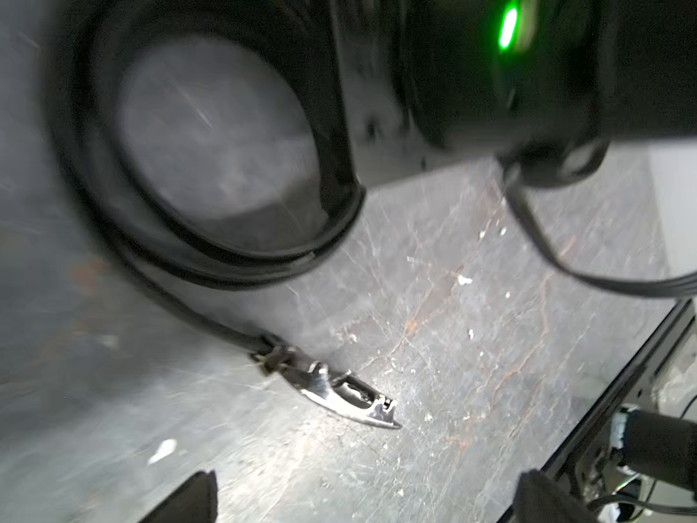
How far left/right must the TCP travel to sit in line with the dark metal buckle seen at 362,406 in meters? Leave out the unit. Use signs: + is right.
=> -0.001
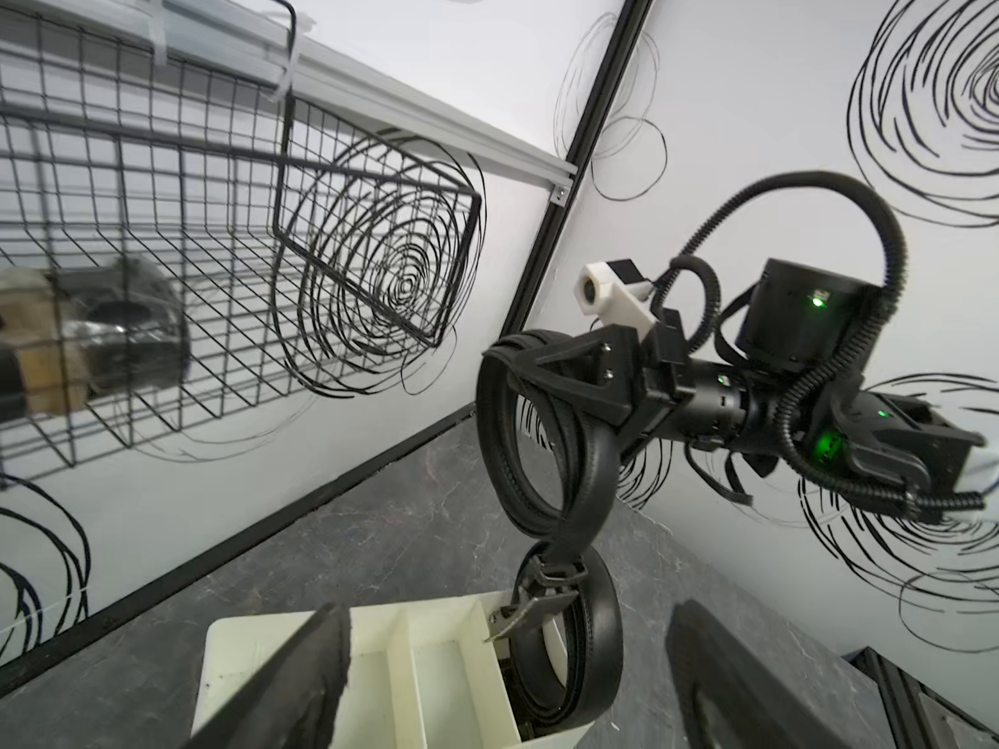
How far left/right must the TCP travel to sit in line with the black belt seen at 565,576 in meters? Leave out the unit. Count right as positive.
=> 0.046
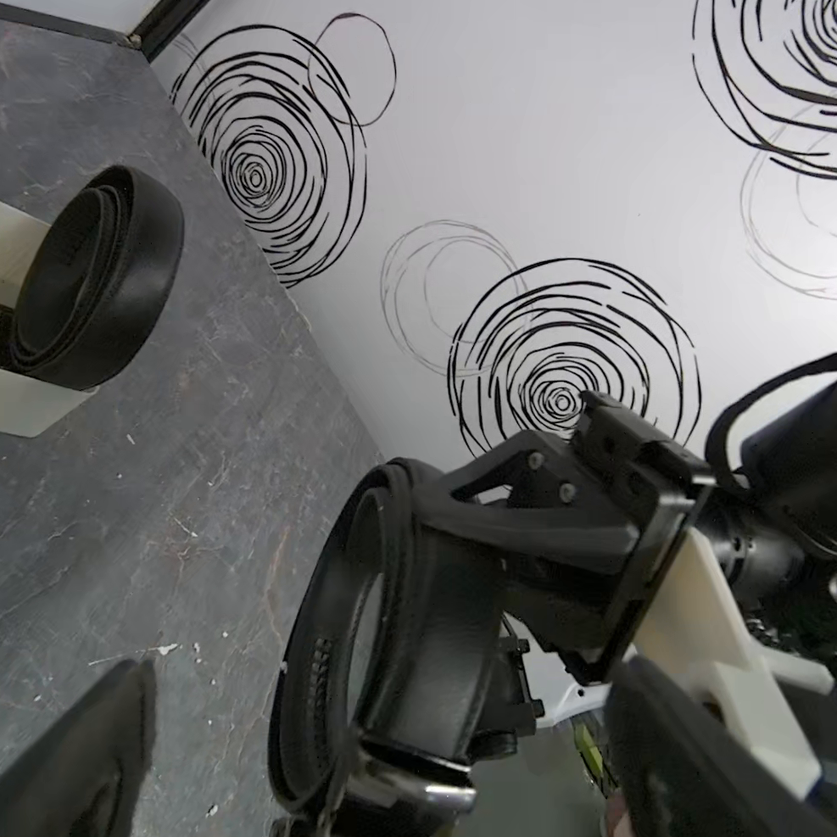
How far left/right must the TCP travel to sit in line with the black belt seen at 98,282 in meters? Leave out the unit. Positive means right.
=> -0.159
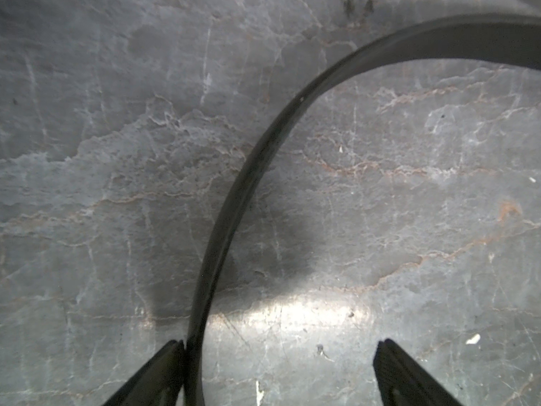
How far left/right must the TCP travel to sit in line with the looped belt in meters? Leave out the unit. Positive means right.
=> 0.152
